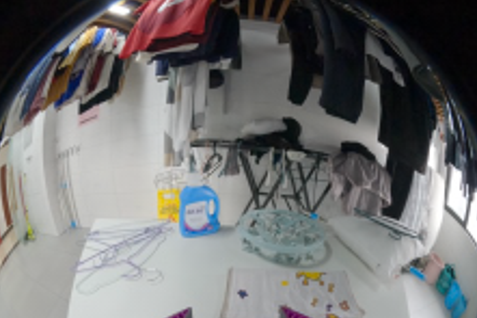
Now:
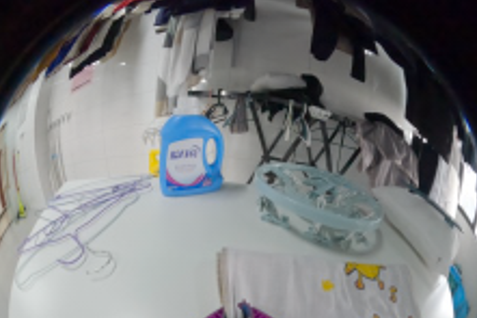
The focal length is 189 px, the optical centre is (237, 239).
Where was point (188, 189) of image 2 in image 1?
[198, 232]
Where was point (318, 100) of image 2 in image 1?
[296, 140]
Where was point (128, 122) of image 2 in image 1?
[136, 161]
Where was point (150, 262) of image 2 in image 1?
[183, 275]
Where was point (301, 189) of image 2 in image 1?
[270, 228]
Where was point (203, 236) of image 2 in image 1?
[210, 261]
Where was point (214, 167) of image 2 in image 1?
[214, 217]
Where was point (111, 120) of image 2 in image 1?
[119, 158]
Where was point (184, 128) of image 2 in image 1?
[194, 195]
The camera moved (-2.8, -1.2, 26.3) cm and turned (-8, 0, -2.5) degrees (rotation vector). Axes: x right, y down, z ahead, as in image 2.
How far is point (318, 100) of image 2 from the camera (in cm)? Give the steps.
Match in image 1: (296, 140)
Lens distortion: too large to triangulate
Depth by eye: about 83.6 cm
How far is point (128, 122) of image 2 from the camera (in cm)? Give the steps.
Match in image 1: (136, 161)
Lens distortion: too large to triangulate
Depth by eye: about 120.2 cm
